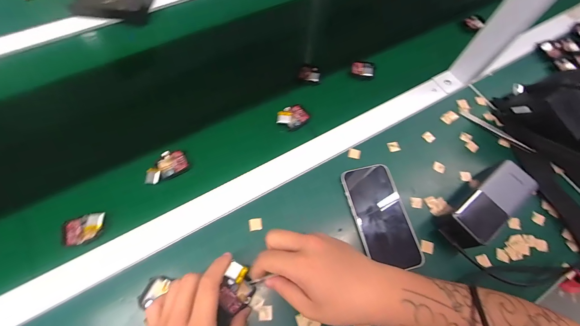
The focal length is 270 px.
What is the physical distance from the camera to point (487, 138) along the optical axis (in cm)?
43.7

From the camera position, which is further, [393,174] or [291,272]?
[393,174]

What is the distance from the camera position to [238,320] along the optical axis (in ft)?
0.967

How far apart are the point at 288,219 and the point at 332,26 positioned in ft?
2.169

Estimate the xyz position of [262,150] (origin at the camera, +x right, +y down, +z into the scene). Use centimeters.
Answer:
(-4.6, -2.1, 44.5)

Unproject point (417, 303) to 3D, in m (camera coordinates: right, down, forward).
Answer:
(0.119, 0.131, 0.247)

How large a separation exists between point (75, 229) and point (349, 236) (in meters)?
0.360

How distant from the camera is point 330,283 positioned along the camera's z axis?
0.243 m

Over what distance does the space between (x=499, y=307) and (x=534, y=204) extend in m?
0.208

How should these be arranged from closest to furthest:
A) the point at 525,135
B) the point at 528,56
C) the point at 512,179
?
the point at 512,179
the point at 525,135
the point at 528,56

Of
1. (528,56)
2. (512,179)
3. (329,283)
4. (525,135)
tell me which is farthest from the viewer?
(528,56)

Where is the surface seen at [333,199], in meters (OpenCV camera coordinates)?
(0.069, 0.059, 0.421)

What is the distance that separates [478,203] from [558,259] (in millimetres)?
153

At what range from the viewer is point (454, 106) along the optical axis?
45.8 centimetres

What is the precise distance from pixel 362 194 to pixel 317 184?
0.265ft

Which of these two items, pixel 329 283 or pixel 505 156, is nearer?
pixel 329 283

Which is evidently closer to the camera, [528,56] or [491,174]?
[491,174]

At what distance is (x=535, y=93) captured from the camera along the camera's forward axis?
0.416 meters

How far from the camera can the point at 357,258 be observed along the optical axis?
0.884ft

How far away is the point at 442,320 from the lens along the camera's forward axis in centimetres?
24.6

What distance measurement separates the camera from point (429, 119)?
44.3cm

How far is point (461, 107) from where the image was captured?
45.8cm

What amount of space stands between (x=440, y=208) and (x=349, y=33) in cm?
61.1
